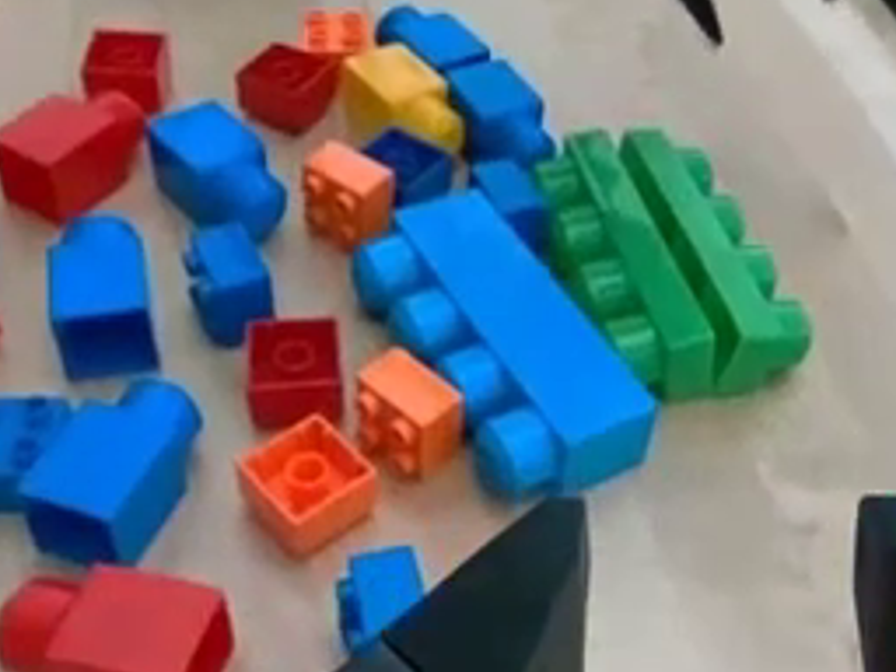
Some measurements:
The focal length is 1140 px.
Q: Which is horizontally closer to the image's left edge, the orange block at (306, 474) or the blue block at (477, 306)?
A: the orange block
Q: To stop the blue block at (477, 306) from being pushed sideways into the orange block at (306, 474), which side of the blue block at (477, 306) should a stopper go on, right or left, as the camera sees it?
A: left
